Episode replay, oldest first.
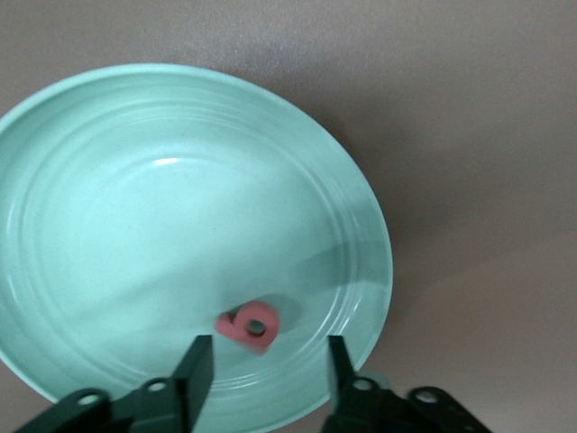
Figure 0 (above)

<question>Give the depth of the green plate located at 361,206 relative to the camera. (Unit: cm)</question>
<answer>15.6</answer>
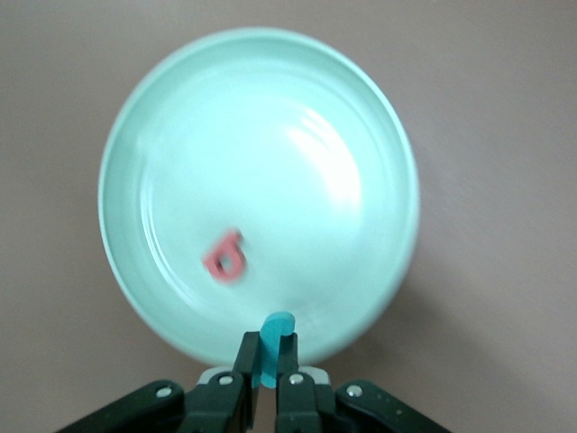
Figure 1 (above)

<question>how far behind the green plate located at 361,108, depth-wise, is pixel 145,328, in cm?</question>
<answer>5.3</answer>
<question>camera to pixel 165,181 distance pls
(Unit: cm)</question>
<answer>22.9</answer>
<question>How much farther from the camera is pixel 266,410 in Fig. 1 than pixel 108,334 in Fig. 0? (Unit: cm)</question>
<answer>3.9</answer>
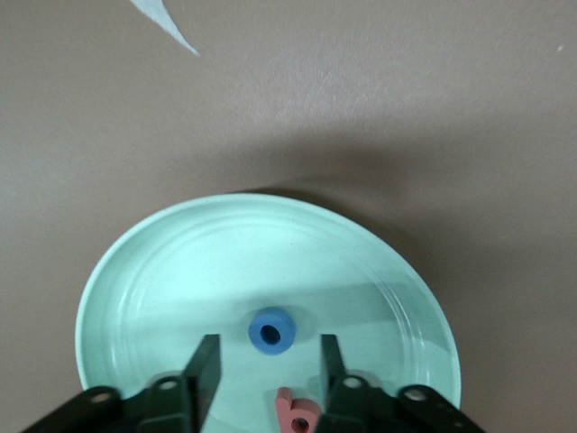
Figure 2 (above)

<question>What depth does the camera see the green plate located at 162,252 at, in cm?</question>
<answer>17.8</answer>
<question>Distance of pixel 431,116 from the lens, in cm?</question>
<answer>15.8</answer>
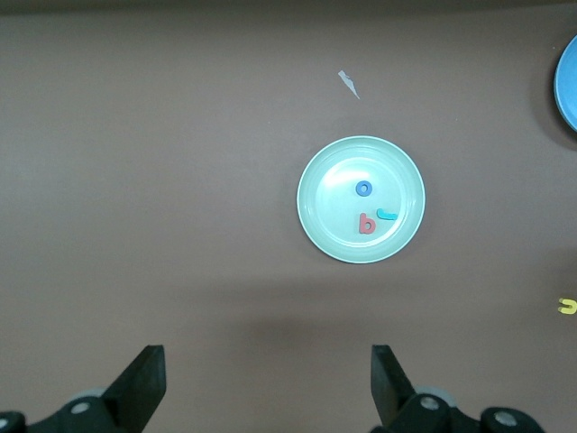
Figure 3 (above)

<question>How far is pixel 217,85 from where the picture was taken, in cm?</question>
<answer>56.7</answer>
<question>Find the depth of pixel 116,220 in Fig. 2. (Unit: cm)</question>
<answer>19.4</answer>
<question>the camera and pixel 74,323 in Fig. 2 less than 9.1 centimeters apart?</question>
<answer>No</answer>
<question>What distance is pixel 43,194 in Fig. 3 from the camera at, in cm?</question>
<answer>58.1</answer>
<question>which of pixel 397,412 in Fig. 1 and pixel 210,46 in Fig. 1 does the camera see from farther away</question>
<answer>pixel 210,46 in Fig. 1</answer>
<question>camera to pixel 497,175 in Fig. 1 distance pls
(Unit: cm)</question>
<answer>19.3</answer>
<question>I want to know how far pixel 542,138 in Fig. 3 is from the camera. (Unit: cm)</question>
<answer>55.4</answer>
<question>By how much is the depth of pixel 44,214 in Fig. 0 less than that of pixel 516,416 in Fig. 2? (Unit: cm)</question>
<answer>2.7</answer>
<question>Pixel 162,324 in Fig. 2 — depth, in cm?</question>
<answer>19.4</answer>
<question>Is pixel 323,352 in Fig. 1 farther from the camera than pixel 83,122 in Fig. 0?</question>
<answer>Yes</answer>
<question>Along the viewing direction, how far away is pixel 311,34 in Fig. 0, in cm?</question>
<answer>15.0</answer>
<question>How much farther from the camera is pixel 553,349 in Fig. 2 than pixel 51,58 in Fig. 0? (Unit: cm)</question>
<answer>2.6</answer>
